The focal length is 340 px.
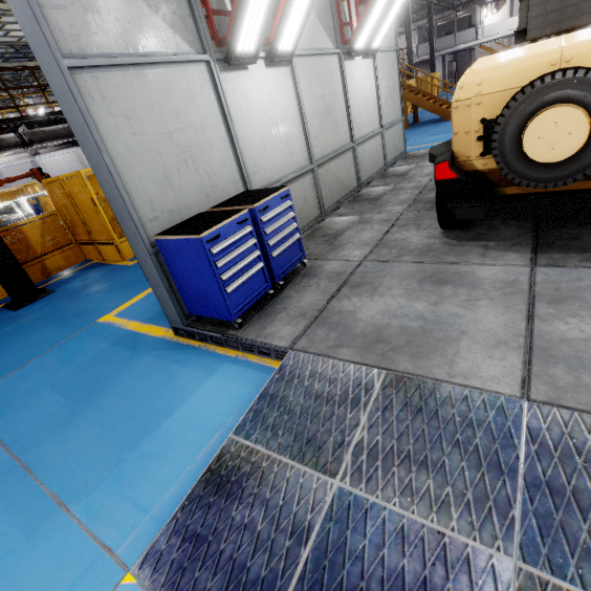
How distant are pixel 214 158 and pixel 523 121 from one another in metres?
3.58

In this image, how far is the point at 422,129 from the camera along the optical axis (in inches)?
645

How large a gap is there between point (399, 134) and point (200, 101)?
8172mm

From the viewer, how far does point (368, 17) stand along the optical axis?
21.8 feet

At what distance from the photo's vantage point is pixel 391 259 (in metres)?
4.61

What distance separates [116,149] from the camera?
3.52m

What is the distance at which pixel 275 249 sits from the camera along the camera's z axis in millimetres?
4424

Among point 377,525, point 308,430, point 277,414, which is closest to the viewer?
point 377,525

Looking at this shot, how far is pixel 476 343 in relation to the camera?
9.44 ft

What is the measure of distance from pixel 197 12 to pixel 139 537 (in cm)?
547

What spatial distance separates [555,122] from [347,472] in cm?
343

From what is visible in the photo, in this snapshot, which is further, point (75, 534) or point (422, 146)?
point (422, 146)

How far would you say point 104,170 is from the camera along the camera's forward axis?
3472 mm

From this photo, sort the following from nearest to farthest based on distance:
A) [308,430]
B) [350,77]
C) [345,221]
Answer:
[308,430]
[345,221]
[350,77]

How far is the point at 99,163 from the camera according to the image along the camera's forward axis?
11.4ft

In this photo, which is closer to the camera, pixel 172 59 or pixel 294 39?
pixel 172 59

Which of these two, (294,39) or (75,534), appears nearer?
(75,534)

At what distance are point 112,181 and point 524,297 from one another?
14.2 ft

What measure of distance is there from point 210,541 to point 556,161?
14.0ft

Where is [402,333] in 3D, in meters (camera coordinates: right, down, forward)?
(1.03, 0.36, 3.21)

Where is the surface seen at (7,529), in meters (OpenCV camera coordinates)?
(-2.24, 1.82, 2.67)

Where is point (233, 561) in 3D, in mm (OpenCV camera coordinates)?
(-374, 1597, 2055)

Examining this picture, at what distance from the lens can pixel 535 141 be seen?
3078mm
